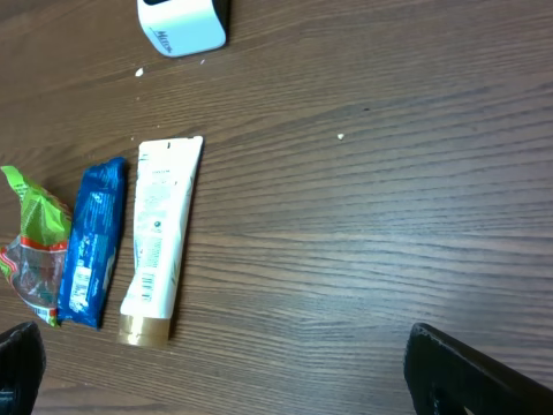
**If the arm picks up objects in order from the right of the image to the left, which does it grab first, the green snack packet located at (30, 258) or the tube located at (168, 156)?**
the tube

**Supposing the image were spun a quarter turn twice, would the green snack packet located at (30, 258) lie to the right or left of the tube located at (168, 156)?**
right

